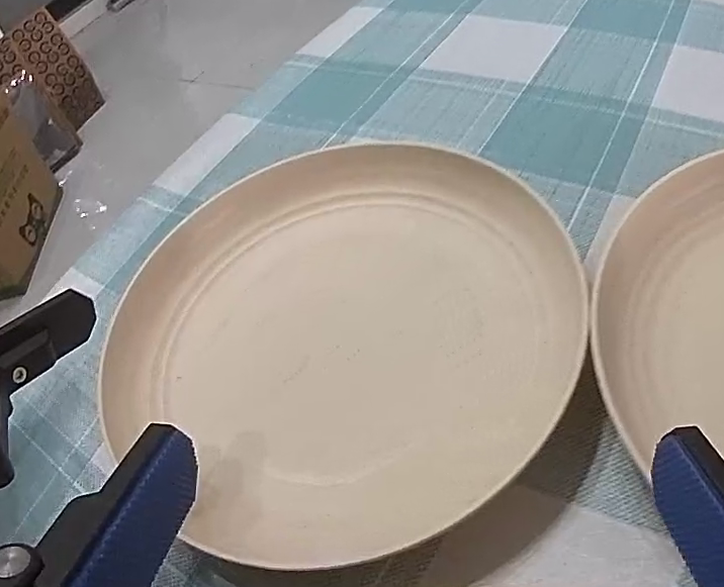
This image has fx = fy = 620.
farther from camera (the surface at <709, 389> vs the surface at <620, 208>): the surface at <620, 208>
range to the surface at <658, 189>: 22.8 cm
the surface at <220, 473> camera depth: 23.1 cm
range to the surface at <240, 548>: 19.5 cm
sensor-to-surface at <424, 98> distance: 35.5 cm
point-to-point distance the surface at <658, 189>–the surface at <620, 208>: 3.6 cm
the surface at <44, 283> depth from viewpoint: 111.0 cm
